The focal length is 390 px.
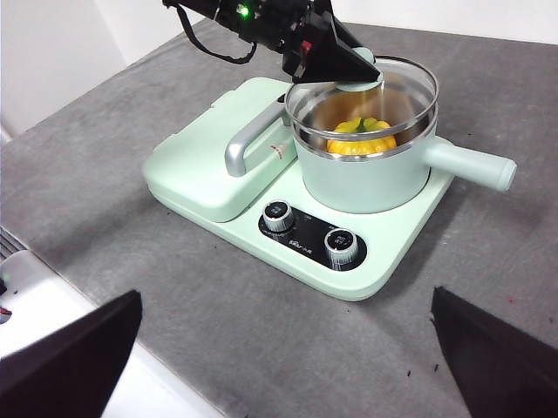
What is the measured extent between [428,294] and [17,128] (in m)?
1.526

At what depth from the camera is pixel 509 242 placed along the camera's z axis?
17.56 inches

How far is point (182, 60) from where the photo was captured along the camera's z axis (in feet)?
3.061

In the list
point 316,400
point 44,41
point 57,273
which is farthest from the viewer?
point 44,41

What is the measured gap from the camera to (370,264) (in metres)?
0.398

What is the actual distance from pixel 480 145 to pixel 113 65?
147.6 cm

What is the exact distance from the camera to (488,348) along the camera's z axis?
9.2cm

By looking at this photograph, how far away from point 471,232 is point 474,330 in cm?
40.7

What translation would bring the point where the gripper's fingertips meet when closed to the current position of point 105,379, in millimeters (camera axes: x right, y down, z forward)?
(-48, 15, -20)

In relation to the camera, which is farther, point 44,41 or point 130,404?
point 44,41

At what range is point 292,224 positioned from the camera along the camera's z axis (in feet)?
1.470

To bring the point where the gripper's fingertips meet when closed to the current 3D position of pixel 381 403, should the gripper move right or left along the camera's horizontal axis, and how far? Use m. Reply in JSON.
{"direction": "right", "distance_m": 0.086}

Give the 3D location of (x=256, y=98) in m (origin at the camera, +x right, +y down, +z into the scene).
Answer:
(-0.044, -0.163, 0.586)

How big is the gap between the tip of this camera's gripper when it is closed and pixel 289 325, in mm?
319

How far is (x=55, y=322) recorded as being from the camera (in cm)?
48.7

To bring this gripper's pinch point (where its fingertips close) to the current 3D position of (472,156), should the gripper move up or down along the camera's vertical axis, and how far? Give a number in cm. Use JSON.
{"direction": "up", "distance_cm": 8.0}

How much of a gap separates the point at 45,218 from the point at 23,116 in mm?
1011

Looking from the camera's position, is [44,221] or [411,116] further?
[44,221]

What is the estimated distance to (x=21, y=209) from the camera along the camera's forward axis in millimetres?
655

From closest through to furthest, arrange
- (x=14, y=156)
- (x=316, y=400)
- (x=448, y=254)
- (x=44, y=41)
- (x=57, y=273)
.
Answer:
(x=316, y=400) < (x=448, y=254) < (x=57, y=273) < (x=14, y=156) < (x=44, y=41)

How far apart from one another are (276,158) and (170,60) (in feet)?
1.959

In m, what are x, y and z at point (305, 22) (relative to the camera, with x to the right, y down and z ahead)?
(0.018, -0.173, 0.368)

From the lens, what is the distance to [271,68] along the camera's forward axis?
2.718 ft

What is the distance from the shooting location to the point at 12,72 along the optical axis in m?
1.325

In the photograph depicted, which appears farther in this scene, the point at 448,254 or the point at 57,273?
the point at 57,273

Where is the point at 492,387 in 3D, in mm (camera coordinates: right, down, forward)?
(48, 42, 92)

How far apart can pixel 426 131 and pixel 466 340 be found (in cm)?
32.2
